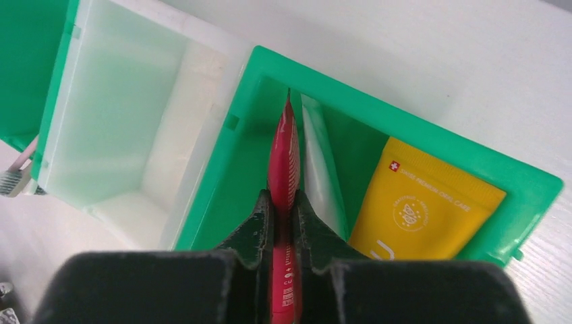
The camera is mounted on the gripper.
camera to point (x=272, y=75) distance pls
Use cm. 12 centimeters
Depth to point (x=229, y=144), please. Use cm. 14 centimeters
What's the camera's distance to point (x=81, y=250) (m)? 0.31 meters
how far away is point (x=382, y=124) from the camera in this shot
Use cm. 10 centimeters
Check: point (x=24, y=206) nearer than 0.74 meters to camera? yes
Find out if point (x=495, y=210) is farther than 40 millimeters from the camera yes
